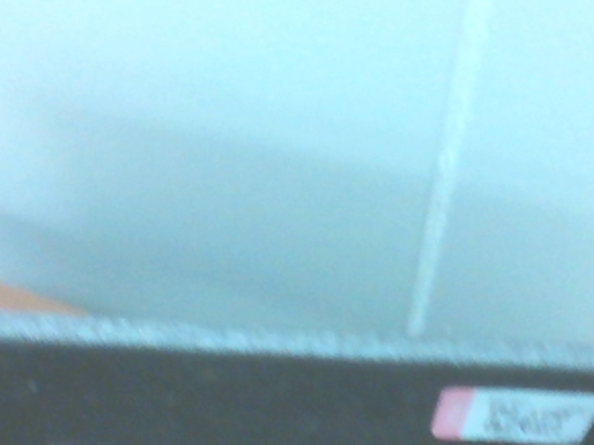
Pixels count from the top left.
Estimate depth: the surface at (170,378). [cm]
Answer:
23 cm
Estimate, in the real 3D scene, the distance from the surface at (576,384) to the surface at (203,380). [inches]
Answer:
3 in
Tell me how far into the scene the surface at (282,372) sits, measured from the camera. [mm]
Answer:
226 mm
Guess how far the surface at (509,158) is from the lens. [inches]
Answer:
11 in
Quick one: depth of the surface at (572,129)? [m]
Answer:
0.25 m
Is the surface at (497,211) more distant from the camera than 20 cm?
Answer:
yep
